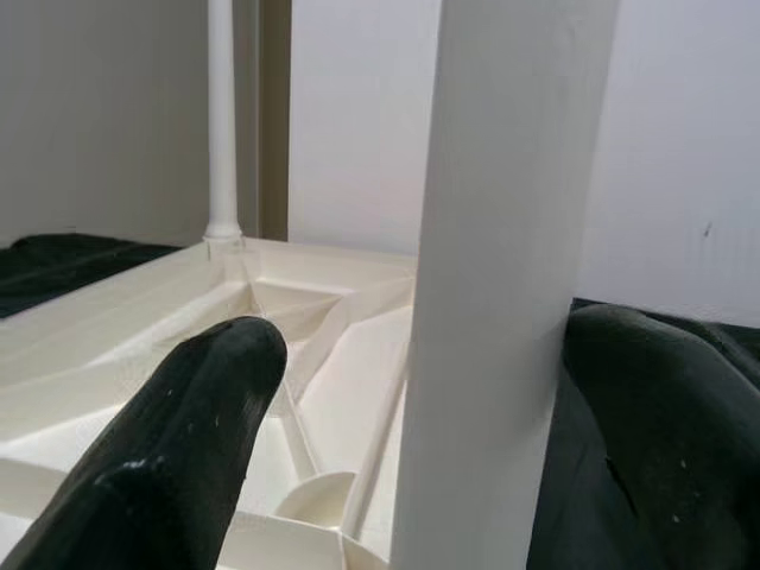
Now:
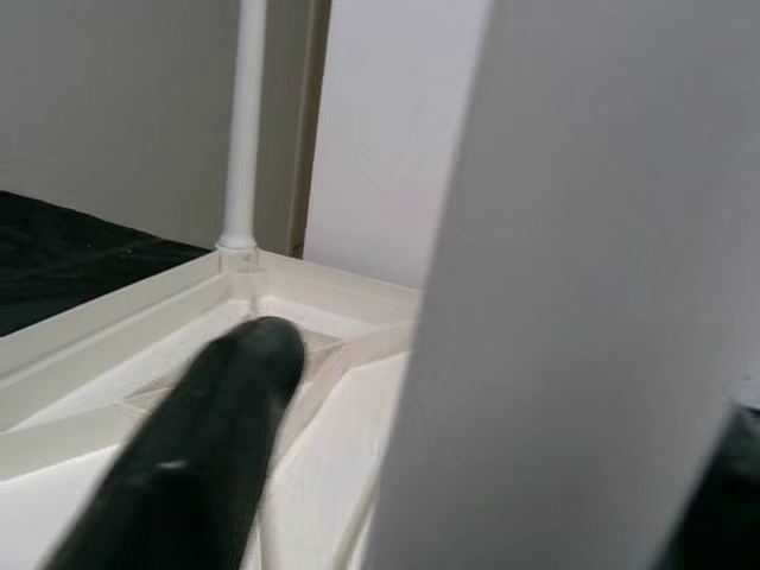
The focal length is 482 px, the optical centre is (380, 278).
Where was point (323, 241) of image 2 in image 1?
[306, 224]
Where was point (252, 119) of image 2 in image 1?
[226, 110]
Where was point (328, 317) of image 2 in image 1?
[322, 287]
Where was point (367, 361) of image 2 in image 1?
[366, 316]
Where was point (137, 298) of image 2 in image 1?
[136, 282]
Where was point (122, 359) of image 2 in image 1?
[131, 334]
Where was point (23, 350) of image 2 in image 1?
[37, 326]
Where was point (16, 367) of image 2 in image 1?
[32, 340]
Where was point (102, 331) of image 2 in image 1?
[108, 310]
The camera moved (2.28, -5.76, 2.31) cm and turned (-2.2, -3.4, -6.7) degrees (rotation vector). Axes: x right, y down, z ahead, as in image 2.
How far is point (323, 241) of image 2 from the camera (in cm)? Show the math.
Match in image 1: (306, 224)
Lens distortion: small
Without the rotation = (306, 224) rotated by (2.2, 3.4, 6.7) degrees = (343, 199)
Disparity in y = 199 - 241 = -42 px
Pixels from centre = 199 - 278 = -79 px
Depth = (focal length * move down - pixels from centre * move ahead) / disparity = (482 * (-5.76) - (-79) * 2.31) / (-42) = (-2776.32 - (-182.49)) / (-42) = -2593.83 / (-42) = 61.8 cm
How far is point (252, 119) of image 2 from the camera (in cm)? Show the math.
Match in image 1: (226, 110)
Lens distortion: small
Without the rotation = (226, 110) rotated by (2.2, 3.4, 6.7) degrees = (276, 77)
Disparity in y = 77 - 119 = -42 px
Pixels from centre = 77 - 278 = -201 px
Depth = (focal length * move down - pixels from centre * move ahead) / disparity = (482 * (-5.76) - (-201) * 2.31) / (-42) = (-2776.32 - (-464.31)) / (-42) = -2312.01 / (-42) = 55.0 cm
